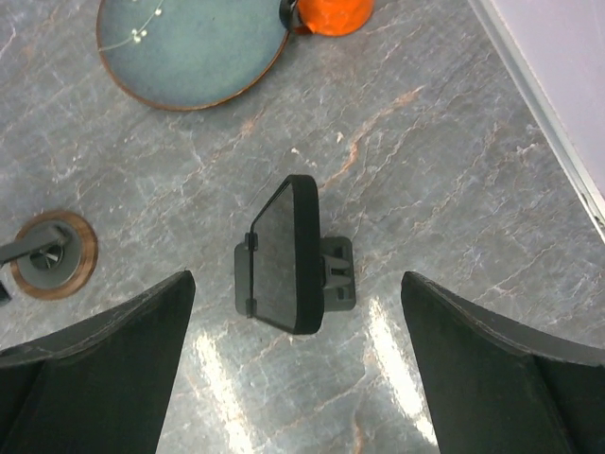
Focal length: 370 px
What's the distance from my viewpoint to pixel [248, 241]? About 0.304 m.
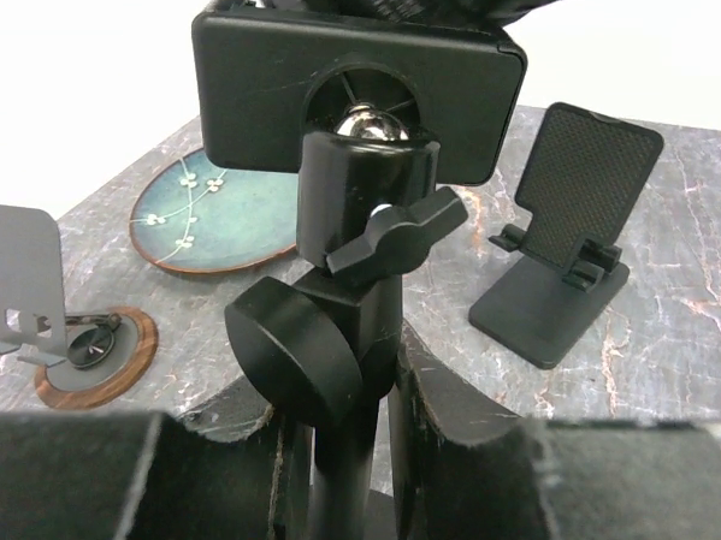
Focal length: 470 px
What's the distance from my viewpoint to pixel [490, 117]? About 0.109 m.
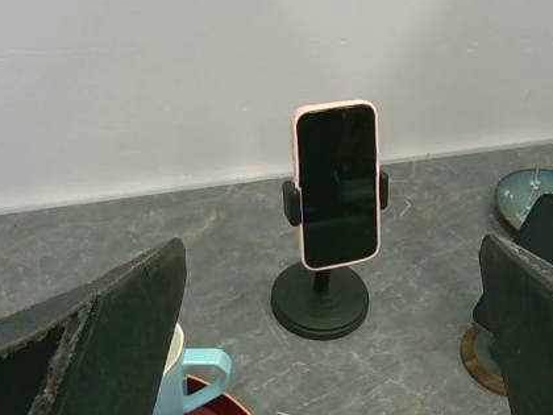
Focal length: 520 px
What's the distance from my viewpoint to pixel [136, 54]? About 0.665 m.
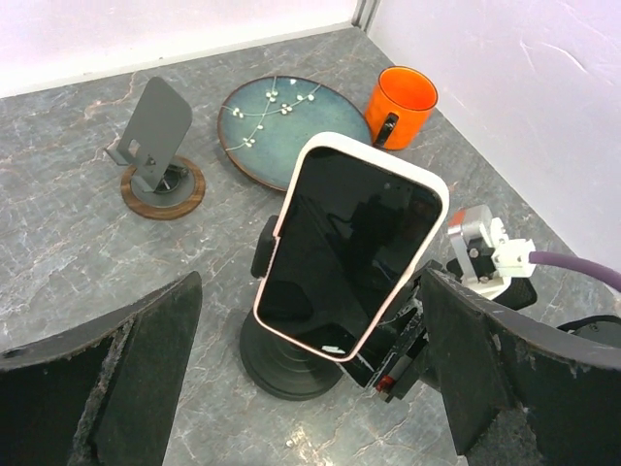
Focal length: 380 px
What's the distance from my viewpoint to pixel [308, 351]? About 0.371 m.
